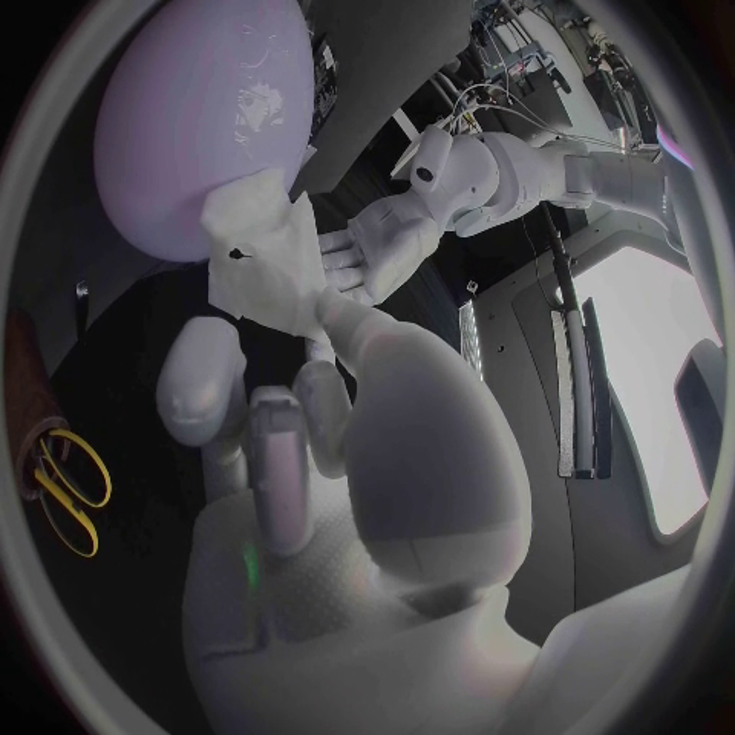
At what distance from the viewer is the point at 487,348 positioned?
6.153 ft

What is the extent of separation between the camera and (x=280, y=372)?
1.994 feet

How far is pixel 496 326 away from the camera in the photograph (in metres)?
1.923

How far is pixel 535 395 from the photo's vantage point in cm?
126.4

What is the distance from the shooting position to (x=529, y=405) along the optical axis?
1.271 m

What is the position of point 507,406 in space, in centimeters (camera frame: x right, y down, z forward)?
(117.3, 25.9, 140.6)

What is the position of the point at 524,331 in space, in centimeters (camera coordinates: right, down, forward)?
(158.2, -27.4, 163.1)

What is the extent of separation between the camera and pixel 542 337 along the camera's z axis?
1.438m

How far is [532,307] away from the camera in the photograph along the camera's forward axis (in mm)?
1692

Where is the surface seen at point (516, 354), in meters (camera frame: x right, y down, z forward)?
(1.420, -0.089, 1.577)

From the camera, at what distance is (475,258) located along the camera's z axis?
2281mm

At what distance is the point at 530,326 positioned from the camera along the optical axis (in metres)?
1.596
